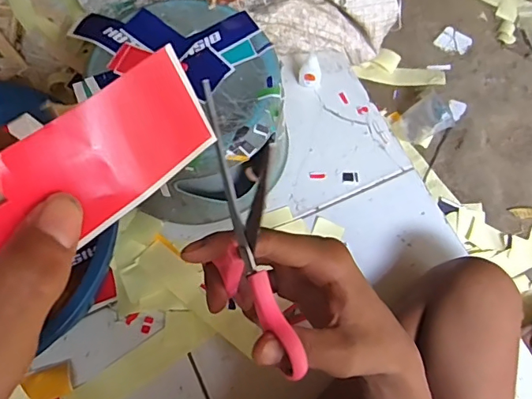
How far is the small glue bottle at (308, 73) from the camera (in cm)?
72.7
